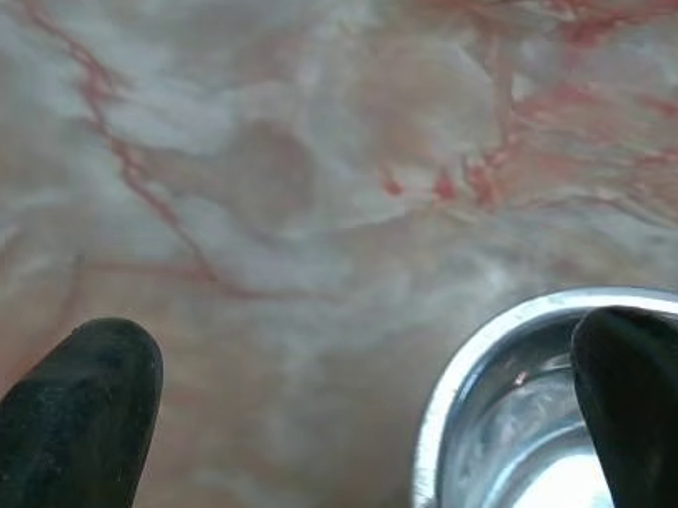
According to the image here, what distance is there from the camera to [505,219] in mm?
276

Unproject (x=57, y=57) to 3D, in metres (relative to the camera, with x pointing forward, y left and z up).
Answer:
(0.298, 0.122, 0.085)

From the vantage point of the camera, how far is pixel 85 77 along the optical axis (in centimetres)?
29.2

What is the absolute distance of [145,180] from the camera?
0.249m

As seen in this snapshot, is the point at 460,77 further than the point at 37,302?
Yes

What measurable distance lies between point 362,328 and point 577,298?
0.071 meters

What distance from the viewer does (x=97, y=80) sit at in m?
0.291

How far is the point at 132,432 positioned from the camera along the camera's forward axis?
0.084 m

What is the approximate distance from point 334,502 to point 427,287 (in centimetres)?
9.1

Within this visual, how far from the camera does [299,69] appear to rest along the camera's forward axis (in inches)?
13.08

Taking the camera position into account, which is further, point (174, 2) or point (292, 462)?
point (174, 2)

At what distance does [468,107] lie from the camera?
1.109 feet

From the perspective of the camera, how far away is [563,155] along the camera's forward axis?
32.3 centimetres

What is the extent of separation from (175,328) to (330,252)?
0.065m

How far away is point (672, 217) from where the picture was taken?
0.992ft

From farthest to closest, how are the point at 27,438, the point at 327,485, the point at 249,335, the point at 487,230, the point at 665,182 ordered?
the point at 665,182
the point at 487,230
the point at 249,335
the point at 327,485
the point at 27,438

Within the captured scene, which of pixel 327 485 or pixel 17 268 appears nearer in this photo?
pixel 327 485

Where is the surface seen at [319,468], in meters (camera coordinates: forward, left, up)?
(0.174, 0.005, -0.056)

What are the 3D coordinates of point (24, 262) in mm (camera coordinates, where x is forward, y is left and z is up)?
(209, 97, -3)

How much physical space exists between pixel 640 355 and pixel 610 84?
0.342 metres

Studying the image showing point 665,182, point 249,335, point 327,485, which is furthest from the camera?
point 665,182

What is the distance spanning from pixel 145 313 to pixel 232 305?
0.026 metres

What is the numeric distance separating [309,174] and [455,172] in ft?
0.215
